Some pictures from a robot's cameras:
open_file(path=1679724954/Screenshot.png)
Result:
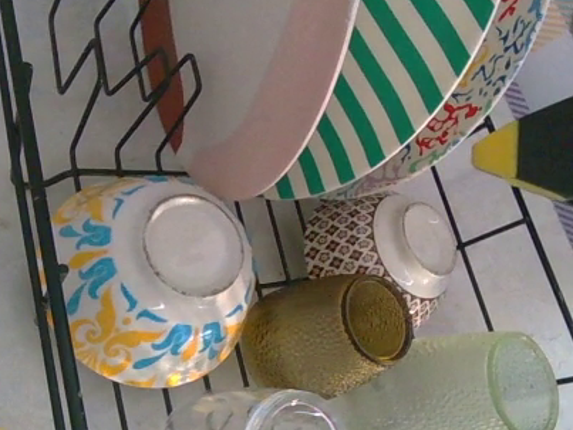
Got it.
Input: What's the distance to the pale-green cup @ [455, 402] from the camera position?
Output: It's roughly 28.3 centimeters from the lens.
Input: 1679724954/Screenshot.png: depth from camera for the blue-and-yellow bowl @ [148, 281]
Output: About 25.3 centimeters.
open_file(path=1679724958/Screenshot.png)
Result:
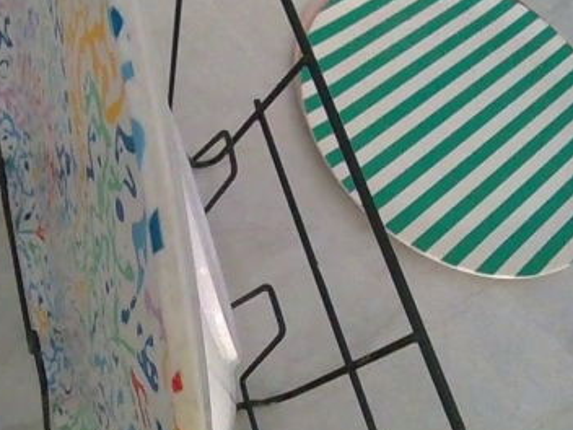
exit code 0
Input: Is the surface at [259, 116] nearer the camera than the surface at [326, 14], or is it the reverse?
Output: the surface at [259, 116]
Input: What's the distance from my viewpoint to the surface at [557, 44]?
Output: Close to 54.2 centimeters.
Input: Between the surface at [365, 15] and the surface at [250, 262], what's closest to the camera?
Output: I'd say the surface at [250, 262].
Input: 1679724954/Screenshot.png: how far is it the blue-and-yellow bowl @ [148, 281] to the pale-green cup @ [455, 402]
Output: approx 16.7 centimeters
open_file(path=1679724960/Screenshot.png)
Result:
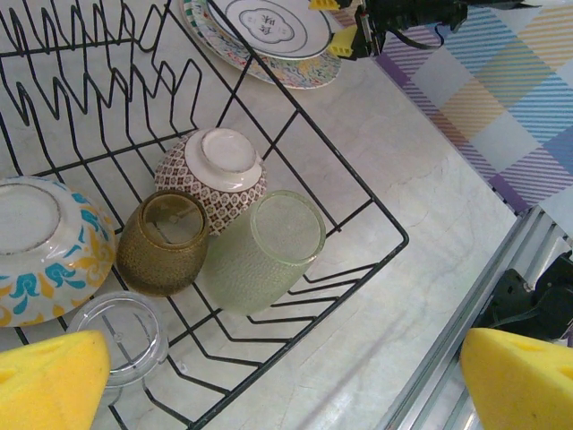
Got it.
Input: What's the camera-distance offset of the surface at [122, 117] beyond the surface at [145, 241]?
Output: It's 15.4 centimeters farther away.
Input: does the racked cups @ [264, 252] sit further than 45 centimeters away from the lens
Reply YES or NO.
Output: NO
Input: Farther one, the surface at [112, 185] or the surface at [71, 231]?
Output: The surface at [112, 185] is deeper.
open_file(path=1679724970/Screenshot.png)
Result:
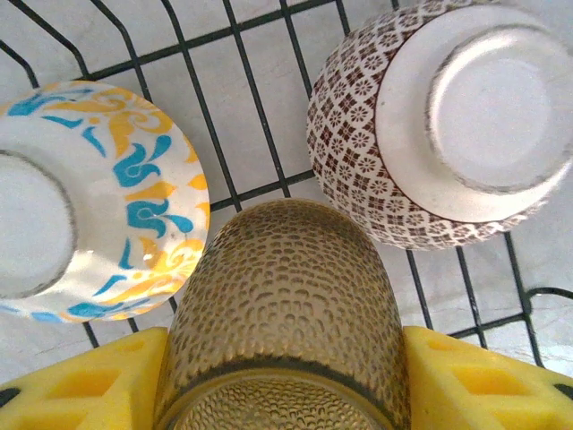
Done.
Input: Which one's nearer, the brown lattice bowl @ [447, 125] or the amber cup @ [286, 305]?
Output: The amber cup is the nearer one.
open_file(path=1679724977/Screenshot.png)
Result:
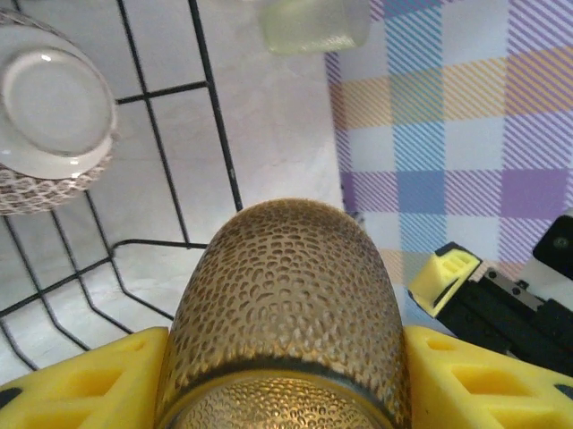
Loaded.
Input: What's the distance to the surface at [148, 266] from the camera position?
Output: Depth: 32.1 centimeters.
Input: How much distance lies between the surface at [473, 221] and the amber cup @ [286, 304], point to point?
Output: The distance is about 66.3 centimeters.
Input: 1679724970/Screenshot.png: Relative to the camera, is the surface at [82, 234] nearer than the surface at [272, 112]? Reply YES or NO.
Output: YES
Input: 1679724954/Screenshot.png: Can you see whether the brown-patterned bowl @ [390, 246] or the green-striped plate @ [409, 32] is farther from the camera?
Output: The brown-patterned bowl, I'd say.
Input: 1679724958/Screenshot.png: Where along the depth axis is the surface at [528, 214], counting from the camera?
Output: The surface at [528, 214] sits about 46.2 centimeters away.
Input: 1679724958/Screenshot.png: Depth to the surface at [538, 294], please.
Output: It's 44.9 centimeters away.
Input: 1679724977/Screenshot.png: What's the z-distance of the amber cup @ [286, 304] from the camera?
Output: About 7.6 centimeters from the camera.
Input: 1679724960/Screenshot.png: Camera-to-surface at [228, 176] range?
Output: About 31.2 centimeters.
